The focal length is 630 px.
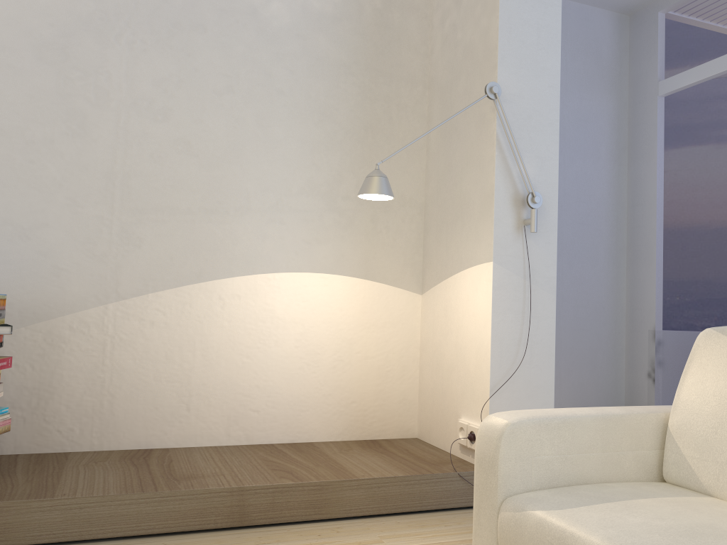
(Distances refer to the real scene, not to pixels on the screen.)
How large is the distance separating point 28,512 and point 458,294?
2.00 meters

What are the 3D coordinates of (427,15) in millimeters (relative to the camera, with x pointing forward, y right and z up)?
(3573, 361, 1461)

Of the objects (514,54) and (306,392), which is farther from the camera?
(306,392)

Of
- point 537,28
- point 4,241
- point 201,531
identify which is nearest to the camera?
point 201,531

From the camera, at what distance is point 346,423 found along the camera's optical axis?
10.8 ft

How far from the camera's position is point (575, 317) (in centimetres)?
531

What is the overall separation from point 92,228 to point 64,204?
0.16 metres

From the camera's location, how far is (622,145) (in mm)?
5574

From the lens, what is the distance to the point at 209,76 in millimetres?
3120

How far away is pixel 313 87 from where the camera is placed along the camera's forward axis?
3311 millimetres

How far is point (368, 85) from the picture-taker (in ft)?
11.2

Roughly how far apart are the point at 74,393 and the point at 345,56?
2.16 metres

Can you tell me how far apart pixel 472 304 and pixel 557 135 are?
900 millimetres

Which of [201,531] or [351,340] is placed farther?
[351,340]

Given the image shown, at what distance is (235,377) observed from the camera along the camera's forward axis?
310 centimetres

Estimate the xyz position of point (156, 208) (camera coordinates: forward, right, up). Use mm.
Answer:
(3003, -987, 303)

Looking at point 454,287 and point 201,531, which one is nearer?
point 201,531

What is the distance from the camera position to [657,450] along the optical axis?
1907 millimetres

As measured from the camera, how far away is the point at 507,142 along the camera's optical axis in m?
2.89

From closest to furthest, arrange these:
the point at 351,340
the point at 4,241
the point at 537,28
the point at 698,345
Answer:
the point at 698,345 → the point at 4,241 → the point at 537,28 → the point at 351,340

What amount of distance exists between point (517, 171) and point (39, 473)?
2.38 m

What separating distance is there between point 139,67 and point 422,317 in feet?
6.27

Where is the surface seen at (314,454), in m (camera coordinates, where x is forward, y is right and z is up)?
(2.95, -0.23, -0.85)
